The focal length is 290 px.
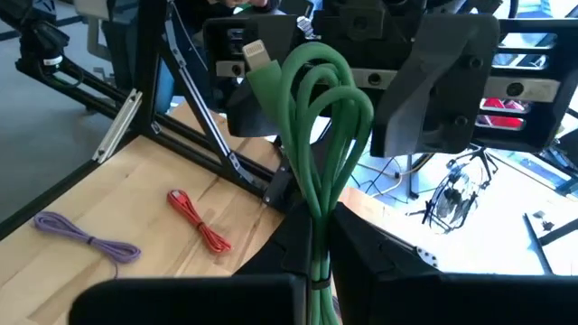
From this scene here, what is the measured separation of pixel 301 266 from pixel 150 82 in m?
0.58

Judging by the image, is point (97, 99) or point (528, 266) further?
point (528, 266)

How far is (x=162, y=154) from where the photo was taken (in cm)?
62.0

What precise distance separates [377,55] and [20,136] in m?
1.89

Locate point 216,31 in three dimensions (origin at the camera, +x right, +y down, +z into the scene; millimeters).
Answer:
(-47, -79, 174)

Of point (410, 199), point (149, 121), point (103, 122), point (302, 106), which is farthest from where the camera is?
point (410, 199)

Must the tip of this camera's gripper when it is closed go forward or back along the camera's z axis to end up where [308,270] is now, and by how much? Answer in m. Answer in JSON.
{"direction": "back", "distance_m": 0.047}

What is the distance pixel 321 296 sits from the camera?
9.9 centimetres

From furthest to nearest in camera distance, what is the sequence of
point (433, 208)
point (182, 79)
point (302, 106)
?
point (433, 208) > point (182, 79) > point (302, 106)

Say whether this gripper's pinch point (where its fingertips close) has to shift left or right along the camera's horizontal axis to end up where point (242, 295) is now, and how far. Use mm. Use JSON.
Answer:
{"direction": "left", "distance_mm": 17}

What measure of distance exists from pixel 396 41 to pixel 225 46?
0.10m

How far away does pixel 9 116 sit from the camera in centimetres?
147.5

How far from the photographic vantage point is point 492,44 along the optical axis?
0.12 meters

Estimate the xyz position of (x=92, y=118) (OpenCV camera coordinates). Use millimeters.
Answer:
(-1168, -258, 1675)

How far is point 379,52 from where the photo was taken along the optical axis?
0.500 feet

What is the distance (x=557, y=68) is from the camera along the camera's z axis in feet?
0.41

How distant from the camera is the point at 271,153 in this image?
0.76 meters

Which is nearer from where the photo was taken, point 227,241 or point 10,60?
point 227,241

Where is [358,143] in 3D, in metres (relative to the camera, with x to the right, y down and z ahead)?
(0.020, -0.006, 0.089)

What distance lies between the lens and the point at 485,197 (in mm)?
3033

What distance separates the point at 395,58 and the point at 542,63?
64 millimetres

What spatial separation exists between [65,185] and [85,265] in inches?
6.08

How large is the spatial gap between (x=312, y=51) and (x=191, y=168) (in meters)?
0.59

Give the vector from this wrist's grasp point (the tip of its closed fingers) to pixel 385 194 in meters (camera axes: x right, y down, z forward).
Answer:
(0.712, 0.230, 2.210)

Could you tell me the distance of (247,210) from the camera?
611 millimetres

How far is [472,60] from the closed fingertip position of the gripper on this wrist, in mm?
88

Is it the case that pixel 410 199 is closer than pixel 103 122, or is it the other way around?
pixel 103 122
